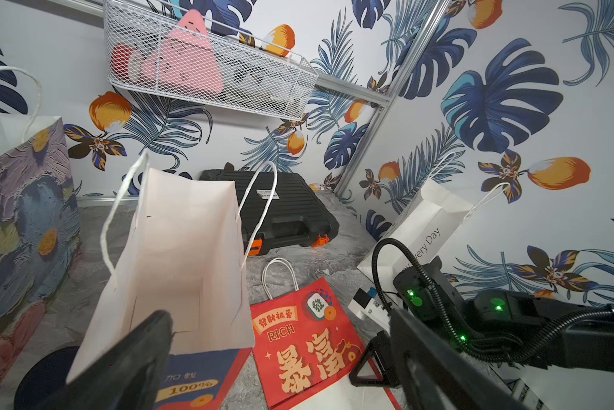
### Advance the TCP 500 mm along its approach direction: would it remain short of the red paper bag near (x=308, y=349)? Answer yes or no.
no

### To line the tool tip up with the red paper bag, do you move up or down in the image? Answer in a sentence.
Move down in the image.

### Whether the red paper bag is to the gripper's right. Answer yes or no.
yes

